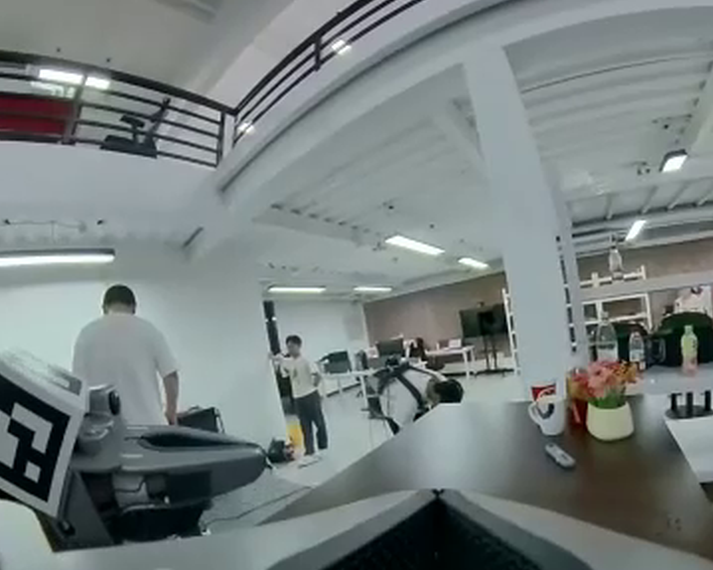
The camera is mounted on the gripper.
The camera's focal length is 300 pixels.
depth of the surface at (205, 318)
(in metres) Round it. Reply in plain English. 3.6 meters from the camera.
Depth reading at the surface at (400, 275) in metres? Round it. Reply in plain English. About 4.8 meters from the camera.
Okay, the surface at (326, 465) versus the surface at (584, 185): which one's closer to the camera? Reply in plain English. The surface at (584, 185) is closest.
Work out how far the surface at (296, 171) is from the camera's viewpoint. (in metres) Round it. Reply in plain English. About 2.1 meters from the camera.
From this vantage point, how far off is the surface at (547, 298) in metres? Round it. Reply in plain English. It's roughly 1.0 meters from the lens.
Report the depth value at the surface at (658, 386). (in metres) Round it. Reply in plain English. About 0.7 meters.
